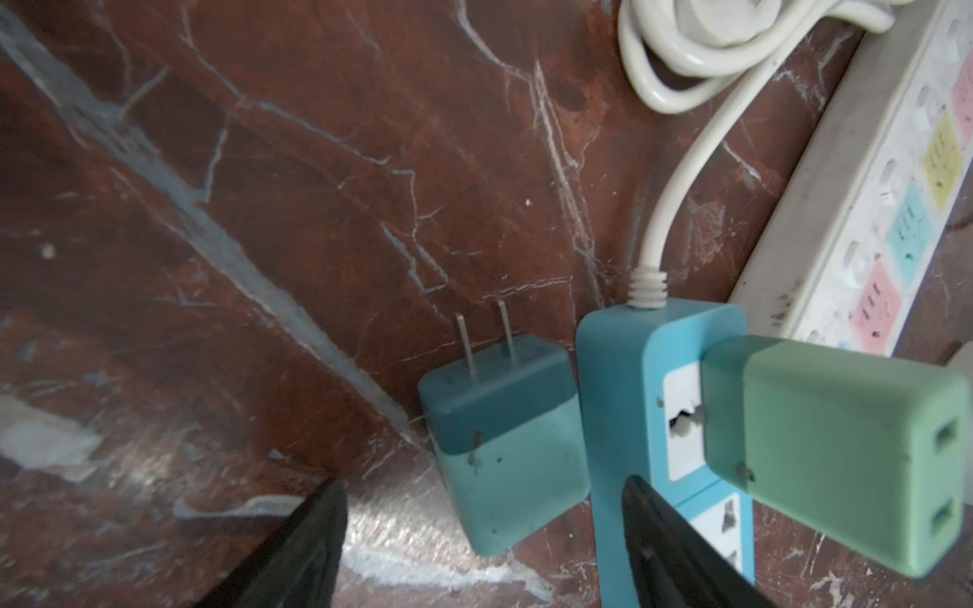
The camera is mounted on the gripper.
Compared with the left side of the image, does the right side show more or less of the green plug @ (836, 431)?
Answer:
more
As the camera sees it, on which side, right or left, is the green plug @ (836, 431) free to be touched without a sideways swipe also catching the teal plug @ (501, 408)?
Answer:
right
